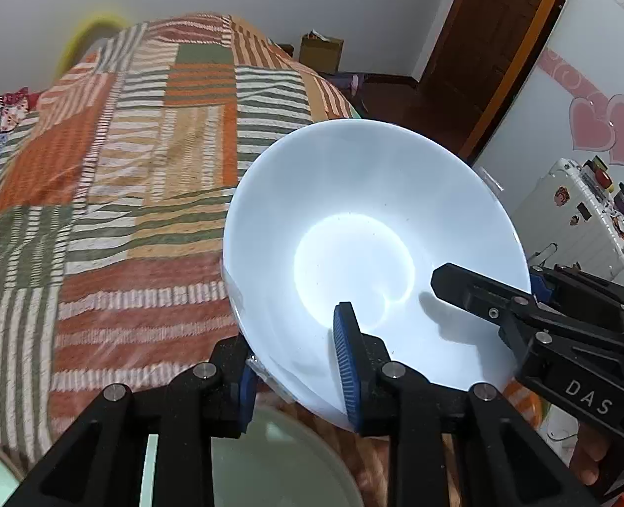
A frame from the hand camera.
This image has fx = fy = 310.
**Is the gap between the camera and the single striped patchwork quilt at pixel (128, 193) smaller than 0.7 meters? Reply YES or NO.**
YES

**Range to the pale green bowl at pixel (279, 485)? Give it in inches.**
6.3 inches

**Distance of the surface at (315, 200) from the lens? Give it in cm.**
14.6 centimeters

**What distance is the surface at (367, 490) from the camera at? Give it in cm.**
16.4 centimeters

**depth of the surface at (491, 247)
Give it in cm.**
14.0 centimeters

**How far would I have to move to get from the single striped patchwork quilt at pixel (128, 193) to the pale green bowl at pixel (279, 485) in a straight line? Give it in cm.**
33.2 centimeters

